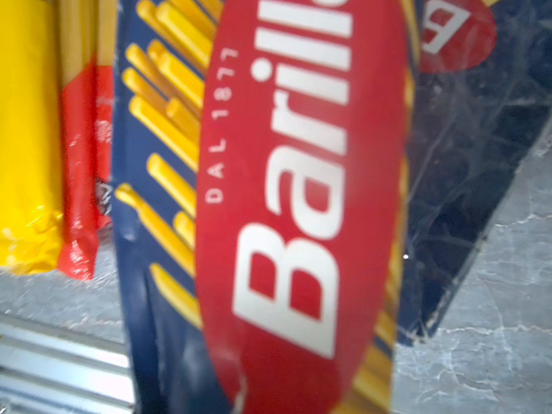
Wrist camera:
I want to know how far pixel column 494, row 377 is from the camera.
23.1 cm
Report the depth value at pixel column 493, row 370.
23.0 cm
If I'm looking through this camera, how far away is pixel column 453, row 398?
23.7 cm
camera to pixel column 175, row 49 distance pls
6.0 cm
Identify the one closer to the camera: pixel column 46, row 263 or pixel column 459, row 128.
pixel column 459, row 128
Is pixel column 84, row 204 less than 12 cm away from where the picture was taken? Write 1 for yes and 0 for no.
0
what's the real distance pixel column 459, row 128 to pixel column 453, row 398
20.1 cm
